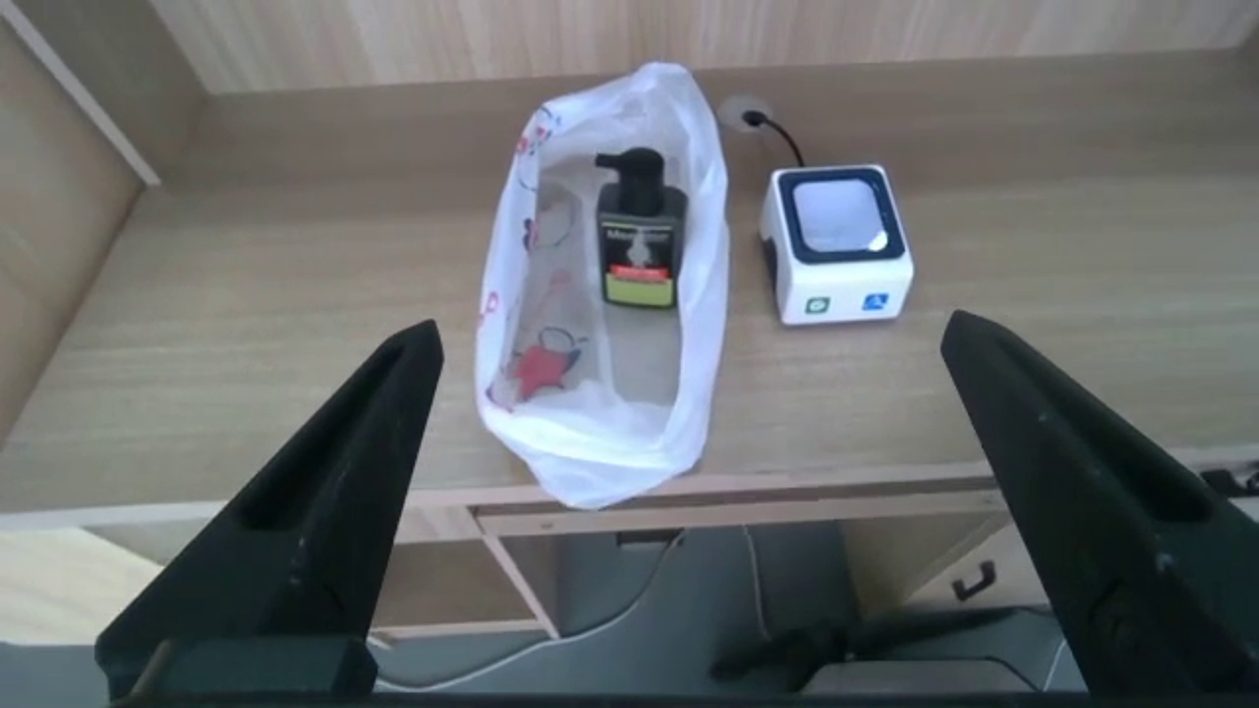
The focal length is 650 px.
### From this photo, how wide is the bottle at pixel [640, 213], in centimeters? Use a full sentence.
The physical width of the bottle at pixel [640, 213] comes out to 5.9 cm.

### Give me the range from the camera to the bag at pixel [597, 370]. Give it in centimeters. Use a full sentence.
In this image, the depth of the bag at pixel [597, 370] is roughly 49.5 cm.

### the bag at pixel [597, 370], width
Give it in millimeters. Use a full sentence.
The width of the bag at pixel [597, 370] is 162 mm.

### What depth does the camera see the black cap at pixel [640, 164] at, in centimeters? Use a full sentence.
Along the camera's viewing axis, the black cap at pixel [640, 164] is 42.6 cm out.

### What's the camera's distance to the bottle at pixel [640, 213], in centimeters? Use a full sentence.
From the lens, the bottle at pixel [640, 213] is about 44.6 cm away.

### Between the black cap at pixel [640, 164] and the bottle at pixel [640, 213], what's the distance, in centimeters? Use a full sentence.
From the black cap at pixel [640, 164] to the bottle at pixel [640, 213] it is 3.4 cm.

